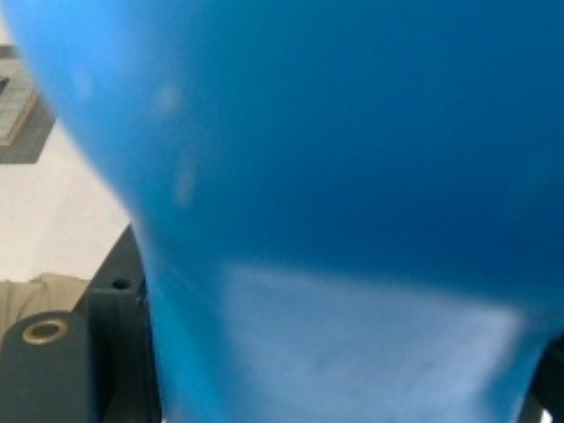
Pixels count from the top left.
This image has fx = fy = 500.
> Camera distance of pixel [75, 167] (mm)? A rough figure will do. Return JSON.
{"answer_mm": 1519}
> quick q: pixel [188, 368] under 30 mm from the cam? Return JSON.
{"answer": false}
> Could you figure out which of pixel [82, 204] and pixel [331, 345] is farther away? Return JSON.
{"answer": "pixel [82, 204]"}
> camera to pixel [123, 262] distance pls
Use mm. A rough figure will do. Return JSON.
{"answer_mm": 89}
> For this image, determine the depth of pixel [17, 234]. Use mm. A rough figure will do. Return JSON.
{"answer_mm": 1354}
